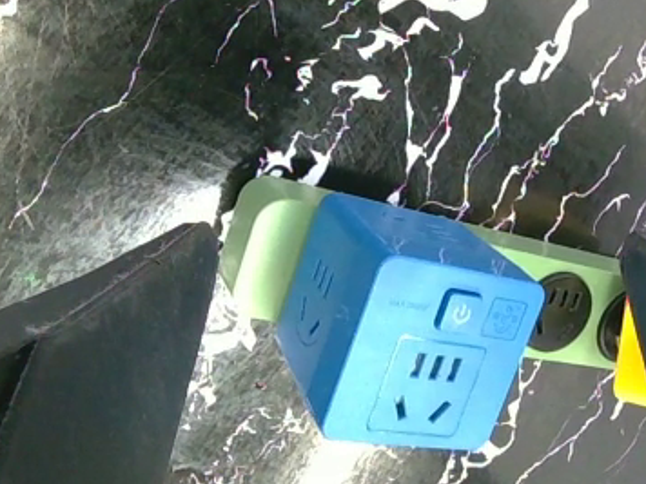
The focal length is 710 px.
[request] Judging by the photo, is the blue cube at (409, 318) more to the left or more to the right than the green power strip?
1) left
2) right
[reply] 2
[request] The blue cube at (409, 318) won't move. To reach it, does the green power strip go up or down in the image?
1) down
2) up
[reply] 1
[request] Is the width of the blue cube at (409, 318) larger than 0.2 m?
1) No
2) Yes
[reply] 1
